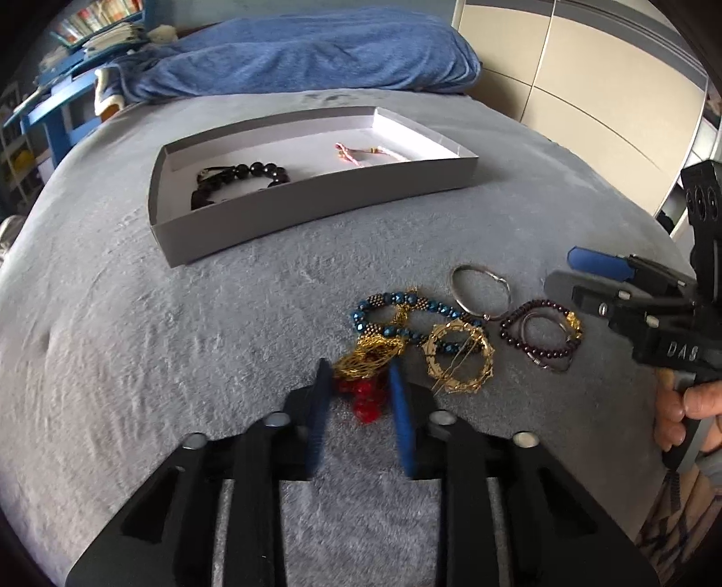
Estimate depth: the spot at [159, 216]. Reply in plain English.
Close to 15.3 centimeters.

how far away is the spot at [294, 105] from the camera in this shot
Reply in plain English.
Somewhere near 43.5 centimeters.

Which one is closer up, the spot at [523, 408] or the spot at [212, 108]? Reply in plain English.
The spot at [523, 408] is nearer the lens.

